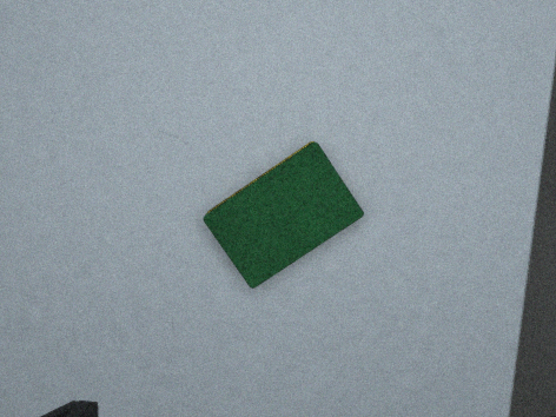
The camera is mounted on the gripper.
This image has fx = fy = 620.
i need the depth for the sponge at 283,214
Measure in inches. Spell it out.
sixteen inches

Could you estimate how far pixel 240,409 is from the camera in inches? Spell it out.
eighteen inches

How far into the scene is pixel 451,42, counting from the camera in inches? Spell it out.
seventeen inches

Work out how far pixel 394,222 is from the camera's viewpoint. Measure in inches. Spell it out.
seventeen inches

